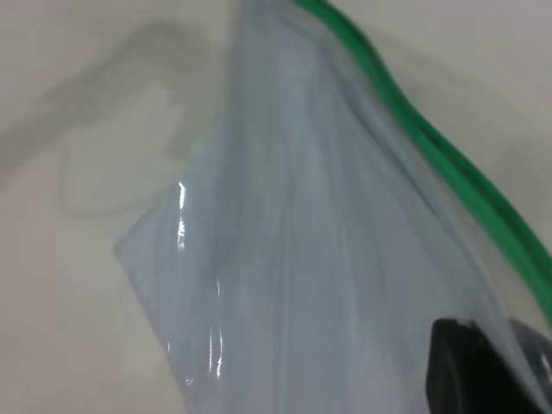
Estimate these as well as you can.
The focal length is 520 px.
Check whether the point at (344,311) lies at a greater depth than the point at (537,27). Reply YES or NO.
NO
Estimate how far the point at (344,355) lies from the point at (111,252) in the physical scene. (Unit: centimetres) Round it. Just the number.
18
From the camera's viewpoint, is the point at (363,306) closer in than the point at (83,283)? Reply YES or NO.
YES
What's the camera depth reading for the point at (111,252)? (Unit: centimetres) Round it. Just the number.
37
